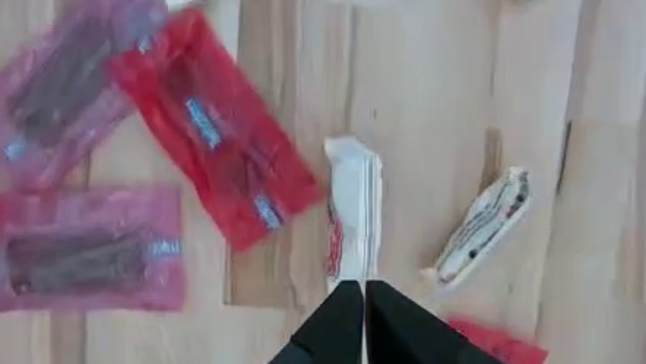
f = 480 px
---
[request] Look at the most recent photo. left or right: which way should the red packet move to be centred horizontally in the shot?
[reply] Right
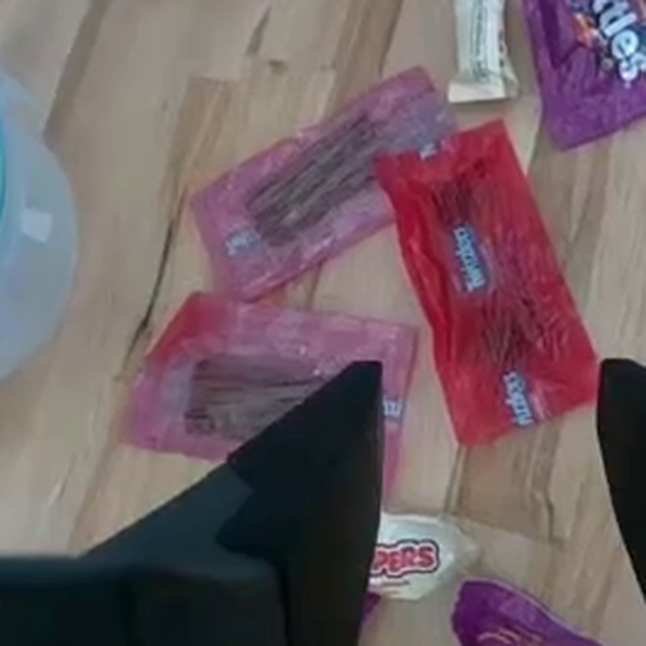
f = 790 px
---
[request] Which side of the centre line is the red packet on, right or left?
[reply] Right
